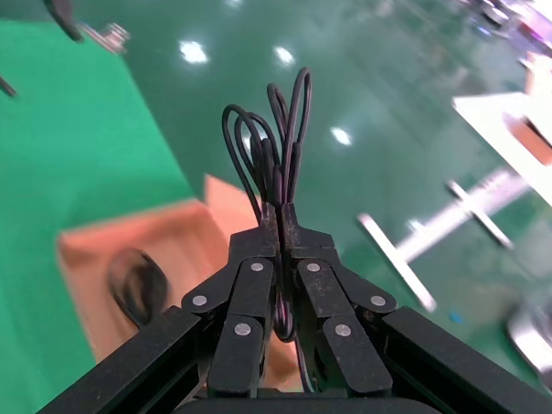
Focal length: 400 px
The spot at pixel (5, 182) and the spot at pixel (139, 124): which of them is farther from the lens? the spot at pixel (139, 124)
